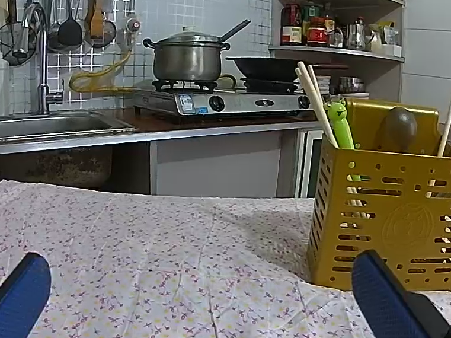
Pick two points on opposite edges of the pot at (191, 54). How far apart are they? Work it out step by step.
Actual span ≈ 17.8 cm
Opposite edges: (196, 31), (202, 82)
Span in pixels = √((202 - 196)² + (82 - 31)²) = 51 px
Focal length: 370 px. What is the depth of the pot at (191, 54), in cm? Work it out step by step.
Distance = focal length · actual span / span in pixels = 370 · 17.8 / 51 = 129.1 cm
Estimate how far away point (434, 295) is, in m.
0.267
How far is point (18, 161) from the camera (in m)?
0.878
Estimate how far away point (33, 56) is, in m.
1.238
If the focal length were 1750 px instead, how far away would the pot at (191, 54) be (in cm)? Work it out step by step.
Distance = focal length · actual span / span in pixels = 1750 · 17.8 / 51 = 610.8 cm
